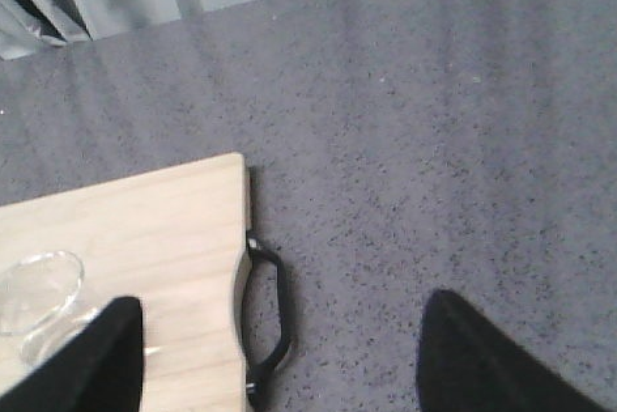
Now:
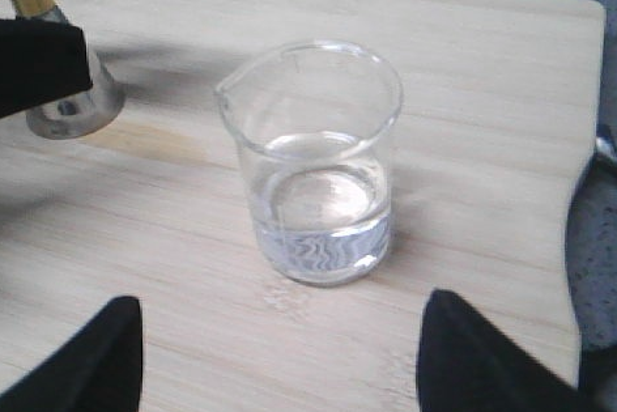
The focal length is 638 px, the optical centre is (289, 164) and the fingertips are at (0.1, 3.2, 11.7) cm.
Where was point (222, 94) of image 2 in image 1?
out of view
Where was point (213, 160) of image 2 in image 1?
[4, 355]
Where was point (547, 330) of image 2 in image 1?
[225, 365]
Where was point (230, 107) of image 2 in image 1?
out of view
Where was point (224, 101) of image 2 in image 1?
out of view
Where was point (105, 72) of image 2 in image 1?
out of view
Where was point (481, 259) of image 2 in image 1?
[186, 341]
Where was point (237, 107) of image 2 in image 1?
out of view
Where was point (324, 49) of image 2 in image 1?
[30, 261]
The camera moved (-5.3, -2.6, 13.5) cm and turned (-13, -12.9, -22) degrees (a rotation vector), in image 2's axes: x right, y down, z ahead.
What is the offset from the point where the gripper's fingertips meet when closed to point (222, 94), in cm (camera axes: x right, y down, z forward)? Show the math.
Match in image 1: out of view, so can't triangulate
Depth by eye ≈ 17.6 cm
Right of the camera = (x - centre x) · depth / focal length = (222 - 289) · 17.6 / 638 = -1.8 cm
Down from the camera = (y - centre y) · depth / focal length = (94 - 164) · 17.6 / 638 = -1.9 cm
Offset = (right, down, depth) - fingertips = (-1.8, -1.9, 17.6) - (0.1, 3.2, 11.7) = (-1.9, -5.1, 5.9) cm
Between the fingers? no
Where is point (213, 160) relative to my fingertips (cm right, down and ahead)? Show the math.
Match in image 1: (4, 355)
Lens distortion: too large to triangulate
Depth by eye ≈ 24.1 cm
Right of the camera = (x - centre x) · depth / focal length = (213 - 289) · 24.1 / 638 = -2.9 cm
Down from the camera = (y - centre y) · depth / focal length = (160 - 164) · 24.1 / 638 = -0.2 cm
Offset = (right, down, depth) - fingertips = (-2.9, -0.2, 24.1) - (0.1, 3.2, 11.7) = (-3.0, -3.4, 12.4) cm
Between the fingers? no
